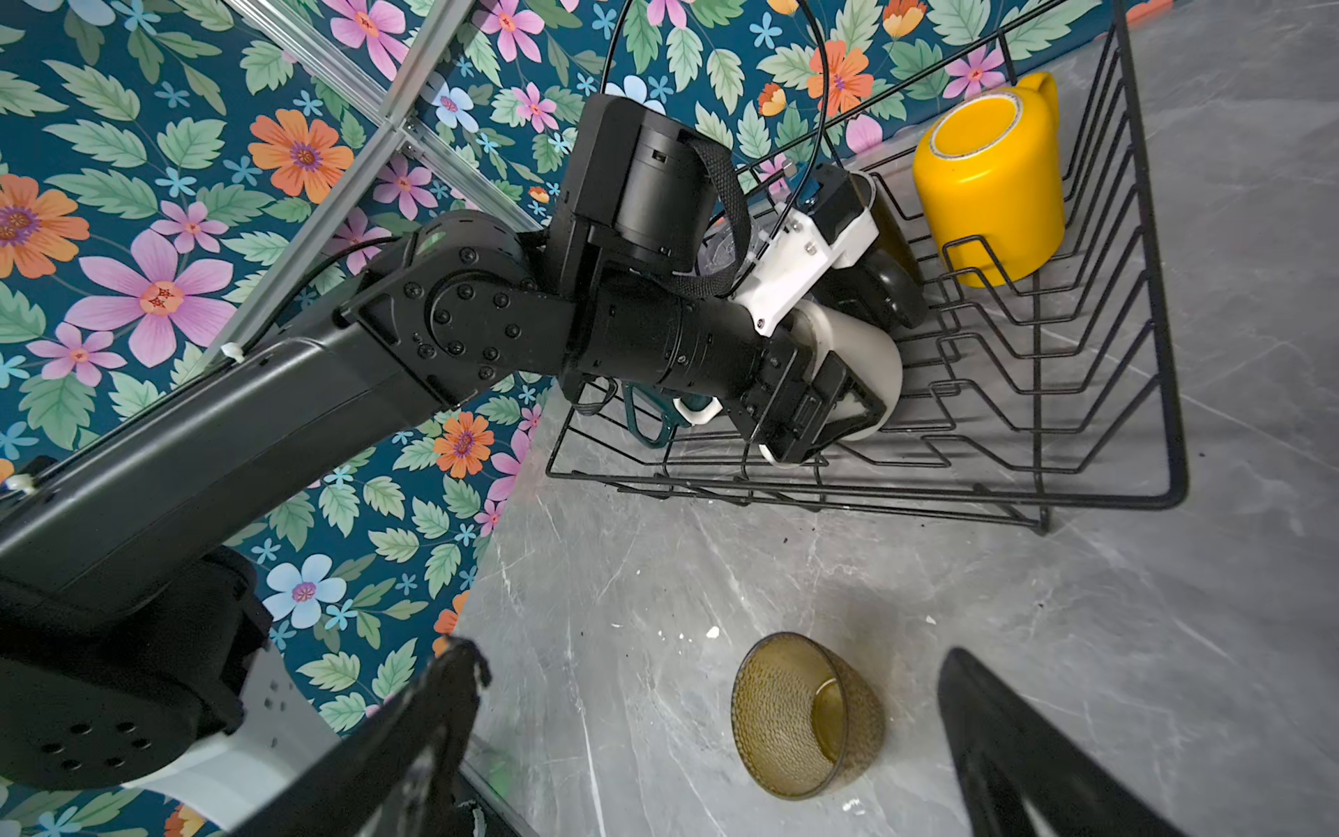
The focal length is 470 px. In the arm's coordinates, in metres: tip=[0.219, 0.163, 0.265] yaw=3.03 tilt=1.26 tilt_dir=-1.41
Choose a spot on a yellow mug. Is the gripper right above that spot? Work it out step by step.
Yellow mug: at (987, 155)
Where the gripper would land: (1014, 759)
Gap right in the image ≈ 0.120 m (measured parallel to the ground, though from here the point appears left of the landing spot)
Gap up in the image ≈ 0.260 m
Image right, in the arm's axes = (cos(yaw), sin(yaw)) = (cos(3.03), sin(3.03)) = (-0.994, 0.111)
Image up, in the arm's axes = (-sin(yaw), cos(yaw)) = (-0.111, -0.994)
Move = gap right × image right + gap up × image up = 0.120 × (-0.994, 0.111) + 0.260 × (-0.111, -0.994) = (-0.148, -0.245) m
Target = tip + move = (0.219, 0.163) + (-0.148, -0.245) = (0.071, -0.082) m
Distance to move = √((-0.148)² + (-0.245)²) = 0.286 m
Lined up (within 0.02 m)? 0.286 ≥ 0.02, so no
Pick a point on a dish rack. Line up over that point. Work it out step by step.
Dish rack: at (1034, 420)
Where the gripper would land: (1014, 759)
Gap right in the image ≈ 0.081 m
Gap up in the image ≈ 0.168 m
Image right, in the arm's axes = (cos(yaw), sin(yaw)) = (cos(3.03), sin(3.03)) = (-0.994, 0.111)
Image up, in the arm's axes = (-sin(yaw), cos(yaw)) = (-0.111, -0.994)
Move = gap right × image right + gap up × image up = 0.081 × (-0.994, 0.111) + 0.168 × (-0.111, -0.994) = (-0.099, -0.158) m
Target = tip + move = (0.219, 0.163) + (-0.099, -0.158) = (0.120, 0.005) m
Distance to move = √((-0.099)² + (-0.158)²) = 0.186 m
Already lined up (within 0.02 m)? 0.186 ≥ 0.02, so no
